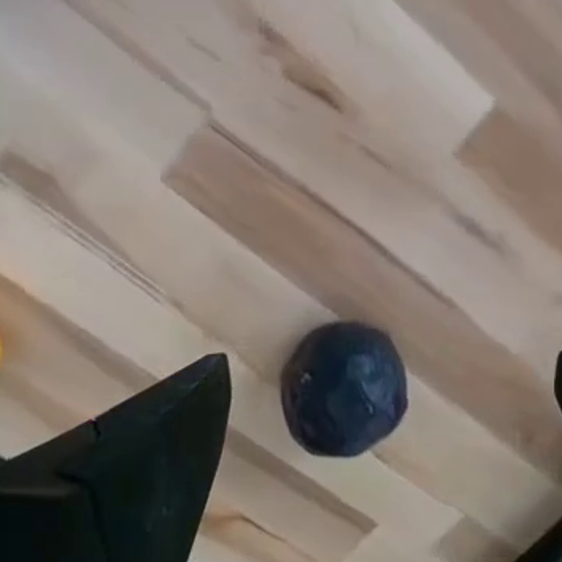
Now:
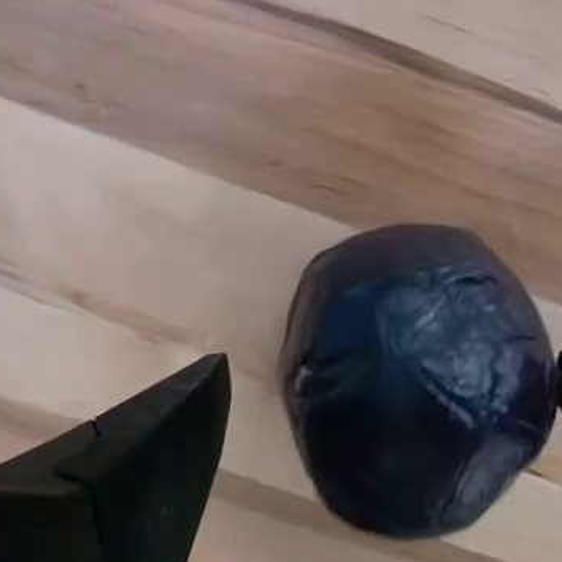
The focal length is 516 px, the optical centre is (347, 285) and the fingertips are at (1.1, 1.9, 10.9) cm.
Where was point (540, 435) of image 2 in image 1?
[391, 419]
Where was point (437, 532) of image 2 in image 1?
[345, 454]
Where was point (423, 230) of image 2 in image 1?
[370, 331]
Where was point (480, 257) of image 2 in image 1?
[390, 348]
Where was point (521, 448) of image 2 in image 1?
[383, 422]
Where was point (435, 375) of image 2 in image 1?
[364, 389]
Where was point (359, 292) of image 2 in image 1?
[340, 351]
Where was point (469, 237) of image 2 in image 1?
[387, 338]
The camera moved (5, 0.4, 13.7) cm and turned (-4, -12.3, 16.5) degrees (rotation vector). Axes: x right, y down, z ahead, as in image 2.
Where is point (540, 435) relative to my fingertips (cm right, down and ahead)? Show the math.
Match in image 1: (391, 419)
Lens distortion: small
Without the rotation = (391, 419) rotated by (4, 12.3, -16.5) degrees = (537, 352)
Disparity in y = 352 - 435 = -83 px
Pixels from centre = 352 - 285 = 67 px
Depth = (focal length × move down - pixels from centre × move ahead) / disparity = (516 × 0.4 - 67 × 13.7) / (-83) = (206.4 - 917.9) / (-83) = -711.5 / (-83) = 8.6 cm
Right of the camera = (x - centre x) × depth / focal length = (540 - 347) × 8.6 / 516 = 3.2 cm
Down from the camera = (y - centre y) × depth / focal length = (435 - 285) × 8.6 / 516 = 2.5 cm
From the fingertips = (right, down, depth) - fingertips = (3.2, 2.5, 8.6) - (1.1, 1.9, 10.9) = (2.1, 0.6, -2.3) cm
Between the fingers? maybe
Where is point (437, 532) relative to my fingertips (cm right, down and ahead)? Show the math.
Match in image 1: (345, 454)
Lens distortion: small
Without the rotation = (345, 454) rotated by (4, 12.3, -16.5) degrees = (499, 398)
Disparity in y = 398 - 532 = -134 px
Pixels from centre = 398 - 285 = 113 px
Depth = (focal length × move down - pixels from centre × move ahead) / disparity = (516 × 0.4 - 113 × 13.7) / (-134) = (206.4 - 1548.1) / (-134) = -1341.7 / (-134) = 10.0 cm
Right of the camera = (x - centre x) × depth / focal length = (437 - 347) × 10.0 / 516 = 1.7 cm
Down from the camera = (y - centre y) × depth / focal length = (532 - 285) × 10.0 / 516 = 4.8 cm
From the fingertips = (right, down, depth) - fingertips = (1.7, 4.8, 10.0) - (1.1, 1.9, 10.9) = (0.6, 2.9, -0.9) cm
Between the fingers? no
